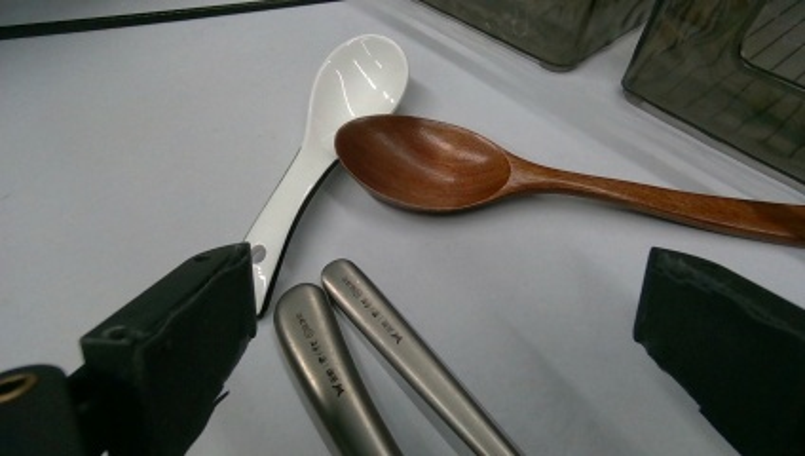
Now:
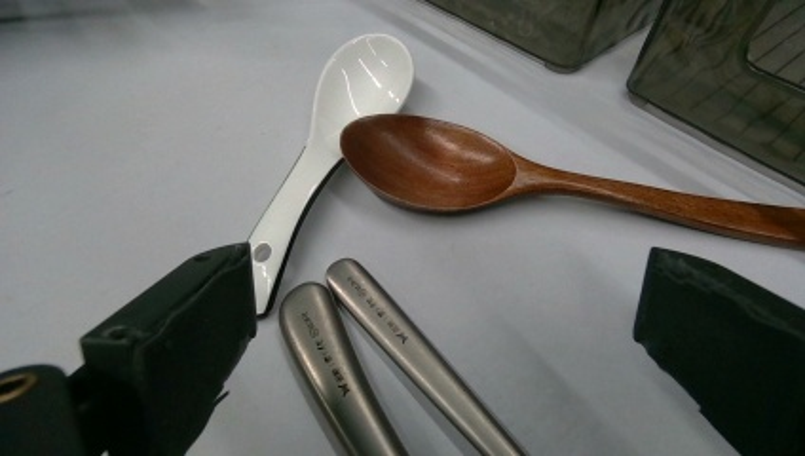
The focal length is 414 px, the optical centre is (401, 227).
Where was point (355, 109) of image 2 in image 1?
[351, 110]
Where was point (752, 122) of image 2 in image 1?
[748, 119]
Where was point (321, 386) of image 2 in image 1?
[316, 387]
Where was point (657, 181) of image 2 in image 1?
[653, 179]
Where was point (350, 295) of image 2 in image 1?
[345, 295]
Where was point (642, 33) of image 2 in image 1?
[637, 31]
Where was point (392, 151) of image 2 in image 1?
[386, 151]
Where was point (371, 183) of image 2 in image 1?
[366, 184]
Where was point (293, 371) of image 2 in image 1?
[288, 372]
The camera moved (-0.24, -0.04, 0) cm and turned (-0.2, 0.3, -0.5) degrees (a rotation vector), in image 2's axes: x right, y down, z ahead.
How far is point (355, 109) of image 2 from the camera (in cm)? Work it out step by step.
Same point in image 1: (351, 110)
Lens distortion: small
Corrected for the turn = (351, 110) rotated by (0.2, -0.3, 0.5) degrees = (350, 108)
Disparity in x = 350 − 355 = -5 px, too small to triangulate
Depth ≈ 17.3 cm
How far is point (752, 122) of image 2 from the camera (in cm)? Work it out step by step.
Same point in image 1: (748, 119)
Lens distortion: small
Corrected for the turn = (748, 119) rotated by (0.2, -0.3, 0.5) degrees = (746, 121)
Disparity in x = 746 − 752 = -6 px, too small to triangulate
Depth ≈ 15.1 cm
